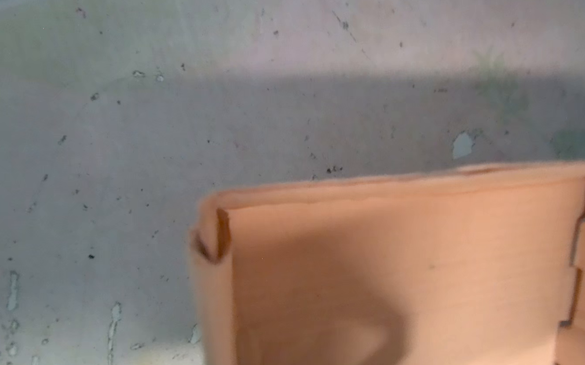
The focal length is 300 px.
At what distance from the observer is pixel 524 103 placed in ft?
0.437

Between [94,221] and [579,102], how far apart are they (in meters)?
0.230

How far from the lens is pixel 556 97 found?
0.133 metres

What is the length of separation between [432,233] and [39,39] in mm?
185

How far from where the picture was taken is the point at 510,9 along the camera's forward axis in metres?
0.138

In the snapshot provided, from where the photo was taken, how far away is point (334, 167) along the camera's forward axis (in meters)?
0.137

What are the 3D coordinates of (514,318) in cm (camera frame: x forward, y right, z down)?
(11.4, 9.8, 5.6)

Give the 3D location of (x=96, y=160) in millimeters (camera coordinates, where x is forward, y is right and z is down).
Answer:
(145, -86, -8)

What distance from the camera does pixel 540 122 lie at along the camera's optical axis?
0.433 feet

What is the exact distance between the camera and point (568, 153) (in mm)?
130

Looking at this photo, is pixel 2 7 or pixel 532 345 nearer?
pixel 532 345

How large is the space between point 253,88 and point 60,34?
86mm

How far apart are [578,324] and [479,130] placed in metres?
0.092

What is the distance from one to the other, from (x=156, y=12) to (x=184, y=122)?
46mm

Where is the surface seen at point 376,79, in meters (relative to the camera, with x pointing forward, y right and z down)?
(0.139, 0.039, -0.043)

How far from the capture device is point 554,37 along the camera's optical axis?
0.135 metres

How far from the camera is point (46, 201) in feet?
0.474

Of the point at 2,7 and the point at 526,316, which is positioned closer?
the point at 526,316

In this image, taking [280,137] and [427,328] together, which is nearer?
[427,328]

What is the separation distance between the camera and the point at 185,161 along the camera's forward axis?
0.142 meters

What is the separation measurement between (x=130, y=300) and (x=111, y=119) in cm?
7.6
